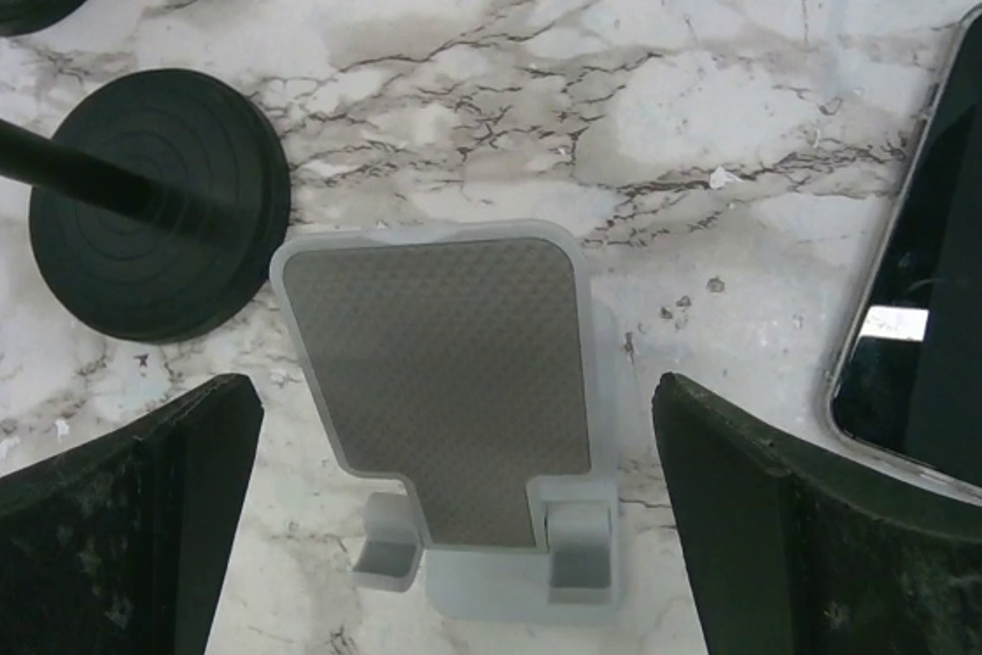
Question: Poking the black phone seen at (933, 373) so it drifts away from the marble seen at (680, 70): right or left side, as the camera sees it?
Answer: Left

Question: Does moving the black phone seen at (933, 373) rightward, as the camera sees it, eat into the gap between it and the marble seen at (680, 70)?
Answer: No

